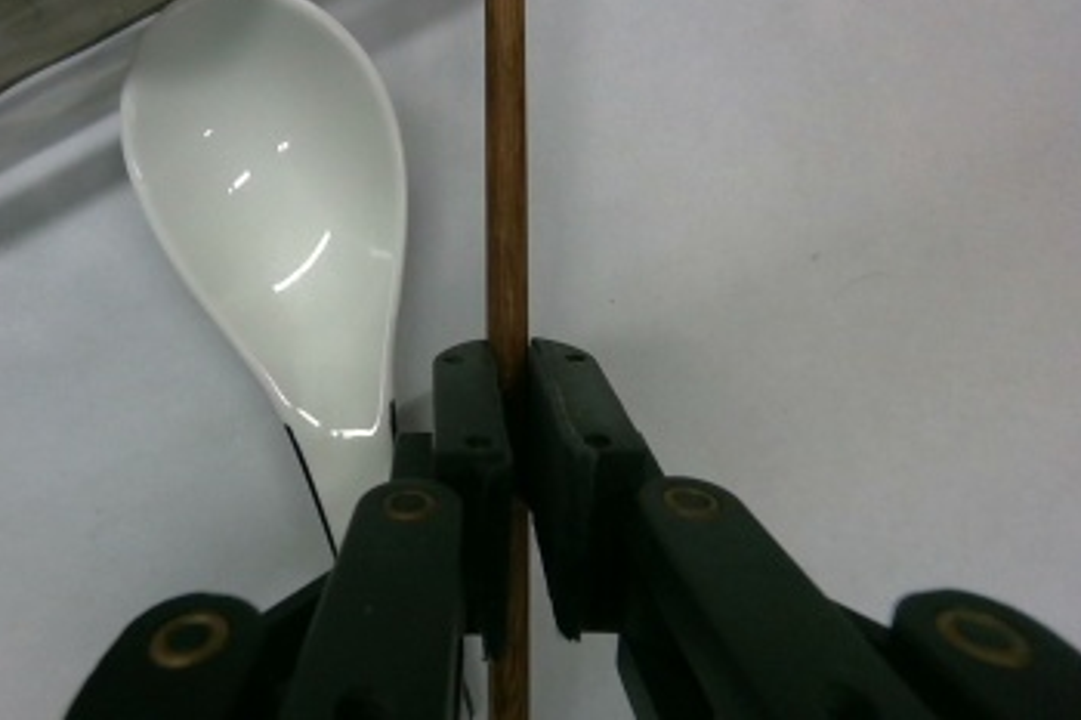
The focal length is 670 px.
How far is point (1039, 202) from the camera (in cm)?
13.6
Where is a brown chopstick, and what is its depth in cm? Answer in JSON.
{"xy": [504, 149], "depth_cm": 9.2}
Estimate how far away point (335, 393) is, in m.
0.118
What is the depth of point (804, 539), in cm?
13.6
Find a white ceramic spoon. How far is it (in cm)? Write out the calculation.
Location: (270, 211)
Opposite edges: (203, 306), (407, 190)
Span in the image = √((407 - 203)² + (306 - 190)²) = 235 px
Actual span ≈ 4.0 cm
Depth = focal length · actual span / span in the image = 670 · 4.0 / 235 = 11.4 cm
